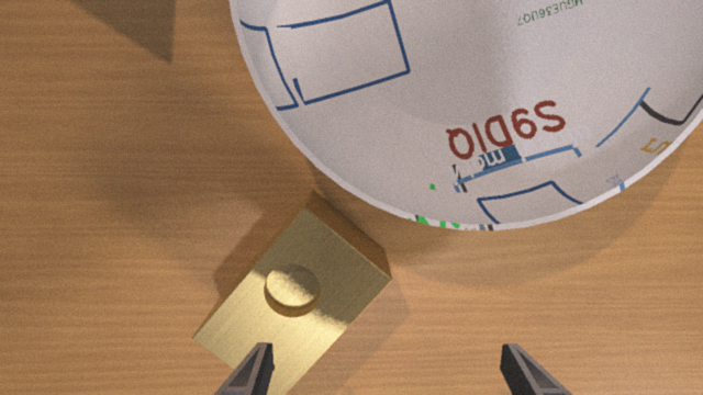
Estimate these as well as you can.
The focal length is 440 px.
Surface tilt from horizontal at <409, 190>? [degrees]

58°

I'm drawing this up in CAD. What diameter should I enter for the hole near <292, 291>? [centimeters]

2.1 cm

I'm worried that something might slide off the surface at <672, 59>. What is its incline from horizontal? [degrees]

58°

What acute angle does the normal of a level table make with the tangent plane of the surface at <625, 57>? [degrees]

55°

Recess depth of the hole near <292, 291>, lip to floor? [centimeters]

0.6 cm

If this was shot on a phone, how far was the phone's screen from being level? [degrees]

11°

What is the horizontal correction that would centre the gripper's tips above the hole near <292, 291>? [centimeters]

3.3 cm

